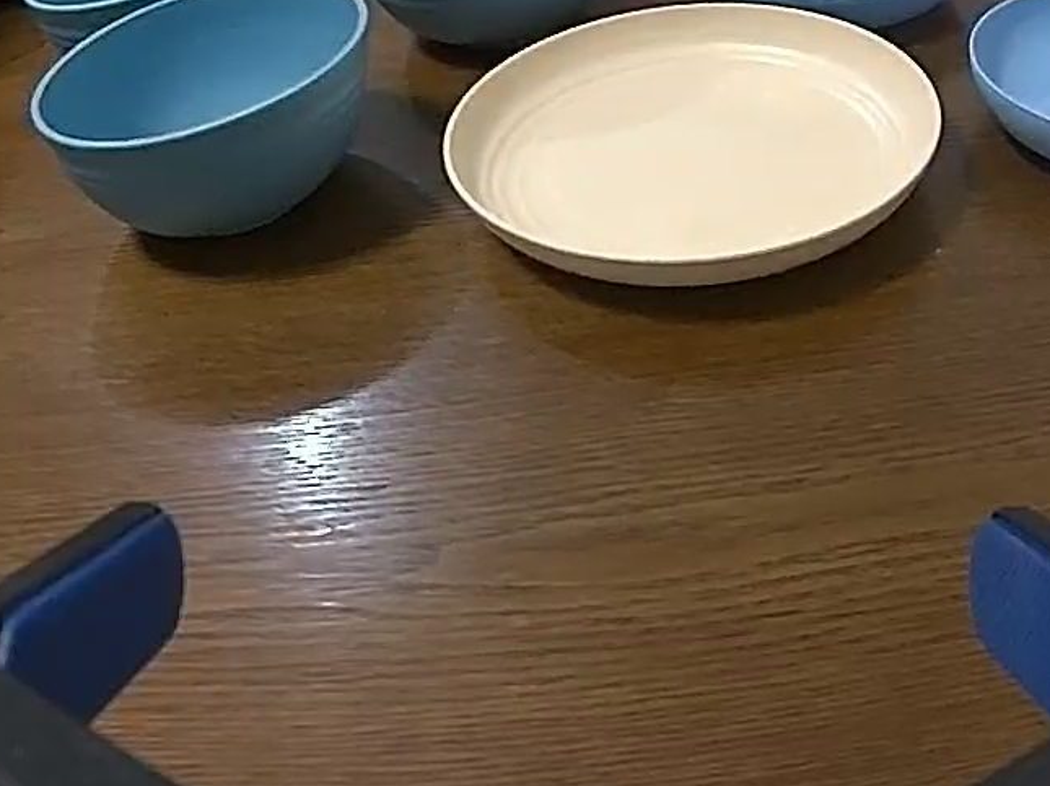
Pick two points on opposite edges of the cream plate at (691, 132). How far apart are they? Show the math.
Actual span ≈ 19.6 cm
Opposite edges: (441, 146), (940, 146)
Apparent span = 940 − 441 = 499 px
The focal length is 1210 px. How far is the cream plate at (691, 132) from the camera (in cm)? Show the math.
Distance = focal length × actual span ÷ apparent span = 1210 × 19.6 ÷ 499 = 47.5 cm
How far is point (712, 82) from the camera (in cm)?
52.4
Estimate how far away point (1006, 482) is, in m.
0.329
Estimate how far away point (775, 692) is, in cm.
28.4
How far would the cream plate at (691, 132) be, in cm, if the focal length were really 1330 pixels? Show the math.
Distance = focal length × actual span ÷ apparent span = 1330 × 19.6 ÷ 499 = 52.2 cm
